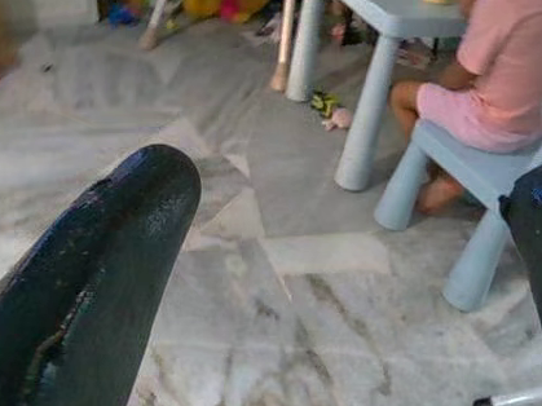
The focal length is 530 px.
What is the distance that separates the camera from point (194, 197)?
115 mm

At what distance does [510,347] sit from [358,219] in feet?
1.376

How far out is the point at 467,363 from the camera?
3.212 ft

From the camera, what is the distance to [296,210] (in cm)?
124.8

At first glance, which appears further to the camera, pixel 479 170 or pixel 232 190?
pixel 232 190

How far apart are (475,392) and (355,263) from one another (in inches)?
13.37

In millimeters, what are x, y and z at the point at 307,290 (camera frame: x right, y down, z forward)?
(74, 174, 1073)

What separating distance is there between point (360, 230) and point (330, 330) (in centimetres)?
28.6

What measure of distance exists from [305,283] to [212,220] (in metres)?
0.263

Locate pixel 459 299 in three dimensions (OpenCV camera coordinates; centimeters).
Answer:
(37.9, 19.2, 105.1)

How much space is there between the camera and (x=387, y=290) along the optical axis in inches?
42.94

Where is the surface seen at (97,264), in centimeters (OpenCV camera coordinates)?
(-2.2, 0.8, 6.8)

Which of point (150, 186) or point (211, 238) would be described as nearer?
point (150, 186)

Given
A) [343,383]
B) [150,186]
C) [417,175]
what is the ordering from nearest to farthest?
[150,186] → [343,383] → [417,175]

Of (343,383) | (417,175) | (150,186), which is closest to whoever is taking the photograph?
(150,186)

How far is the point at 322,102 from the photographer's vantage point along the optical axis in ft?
5.106

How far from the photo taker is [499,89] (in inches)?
36.25

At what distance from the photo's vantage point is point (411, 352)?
987mm

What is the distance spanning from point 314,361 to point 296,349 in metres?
0.039

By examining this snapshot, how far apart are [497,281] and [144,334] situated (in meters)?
1.178

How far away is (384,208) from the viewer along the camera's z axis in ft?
3.960

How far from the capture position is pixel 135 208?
0.265ft

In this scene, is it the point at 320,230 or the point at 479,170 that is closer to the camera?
the point at 479,170
